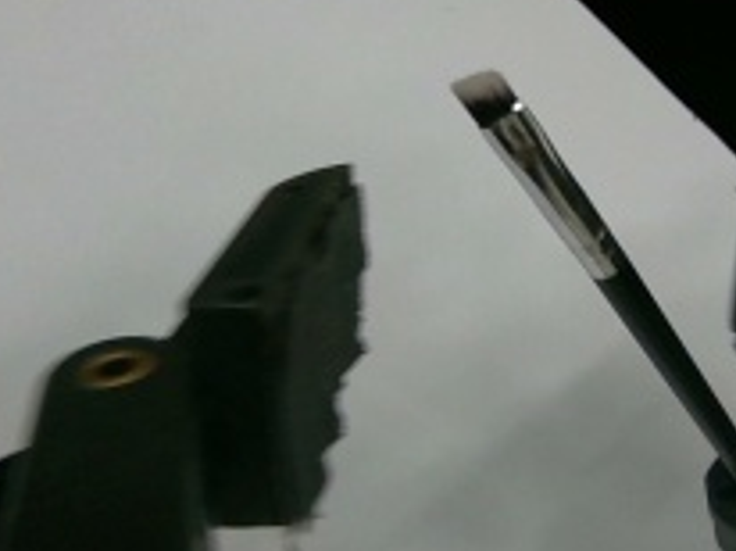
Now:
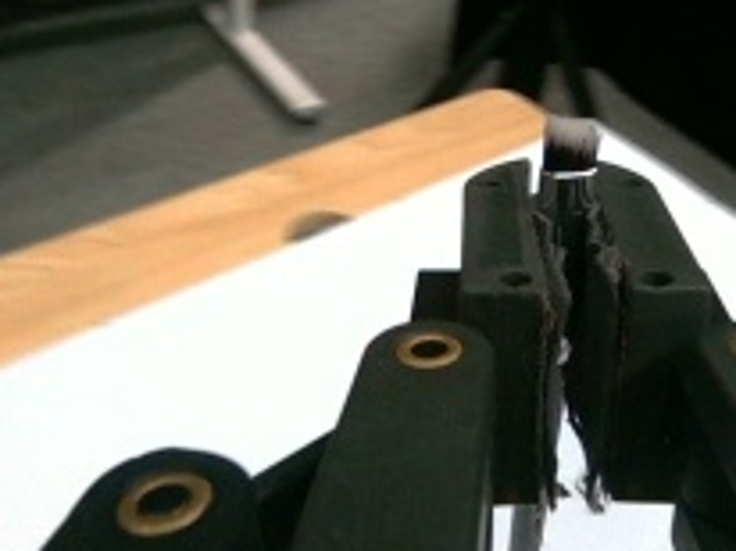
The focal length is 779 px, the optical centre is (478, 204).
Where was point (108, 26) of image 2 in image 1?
out of view
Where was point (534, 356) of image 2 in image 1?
on the gripper
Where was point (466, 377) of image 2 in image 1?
on the gripper
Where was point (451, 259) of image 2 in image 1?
out of view
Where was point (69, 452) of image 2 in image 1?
out of view
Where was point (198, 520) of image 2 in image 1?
on the gripper
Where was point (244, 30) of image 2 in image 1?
out of view
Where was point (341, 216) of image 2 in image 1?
out of view
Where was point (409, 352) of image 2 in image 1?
on the gripper
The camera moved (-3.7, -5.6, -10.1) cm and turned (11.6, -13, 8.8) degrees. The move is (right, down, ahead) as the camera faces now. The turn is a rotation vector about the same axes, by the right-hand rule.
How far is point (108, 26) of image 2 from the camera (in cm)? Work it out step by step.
In image 1: out of view, so can't triangulate
Depth by eye ≈ 178.7 cm
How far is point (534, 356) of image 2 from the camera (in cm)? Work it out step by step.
In image 1: it moves with the camera, so can't triangulate
Depth by eye ≈ 8.1 cm
